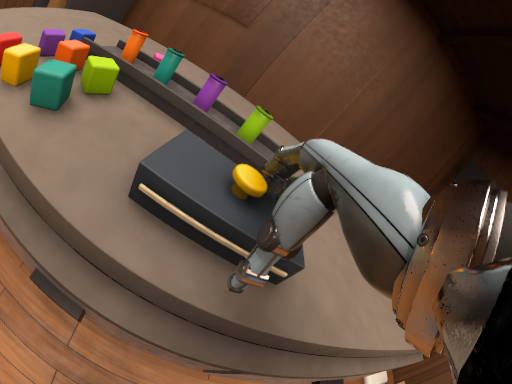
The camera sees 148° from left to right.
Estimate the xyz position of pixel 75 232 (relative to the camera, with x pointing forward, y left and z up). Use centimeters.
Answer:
(11.9, 15.7, -3.5)

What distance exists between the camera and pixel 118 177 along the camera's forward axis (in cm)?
18.1

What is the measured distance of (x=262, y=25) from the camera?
151.2cm

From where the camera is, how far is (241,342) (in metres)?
0.19

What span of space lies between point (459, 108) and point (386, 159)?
60.02 inches

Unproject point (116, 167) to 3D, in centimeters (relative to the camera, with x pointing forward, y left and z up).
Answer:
(18.7, 15.9, 2.8)

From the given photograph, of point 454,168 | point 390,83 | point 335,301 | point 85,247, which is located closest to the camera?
point 85,247

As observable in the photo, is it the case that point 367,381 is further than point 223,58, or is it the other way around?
point 223,58

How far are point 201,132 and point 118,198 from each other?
0.735 ft

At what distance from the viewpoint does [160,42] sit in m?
1.62

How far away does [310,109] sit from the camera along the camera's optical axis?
1.95m

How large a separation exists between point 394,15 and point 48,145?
9.233 ft

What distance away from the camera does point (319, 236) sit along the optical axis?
0.40m

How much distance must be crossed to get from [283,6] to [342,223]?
7.556ft

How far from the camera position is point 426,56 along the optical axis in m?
1.34

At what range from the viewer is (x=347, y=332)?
0.777 feet

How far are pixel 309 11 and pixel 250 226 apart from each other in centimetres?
227.3

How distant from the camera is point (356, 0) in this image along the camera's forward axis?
119.4 centimetres

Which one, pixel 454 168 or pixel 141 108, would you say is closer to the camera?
pixel 141 108

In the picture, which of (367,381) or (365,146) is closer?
(367,381)

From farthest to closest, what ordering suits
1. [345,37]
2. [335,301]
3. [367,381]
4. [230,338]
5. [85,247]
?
[345,37] > [367,381] > [335,301] > [230,338] > [85,247]

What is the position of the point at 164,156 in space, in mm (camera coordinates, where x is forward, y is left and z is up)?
(179, 90, 35)

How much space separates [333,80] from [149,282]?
2.23 meters
